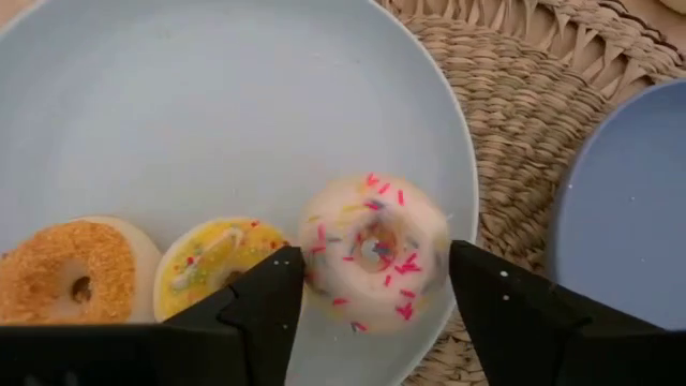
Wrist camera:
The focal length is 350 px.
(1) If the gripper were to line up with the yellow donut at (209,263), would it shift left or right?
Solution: Looks like left.
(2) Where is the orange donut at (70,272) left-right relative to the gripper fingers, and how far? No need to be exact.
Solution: Should be 9 centimeters to the left.
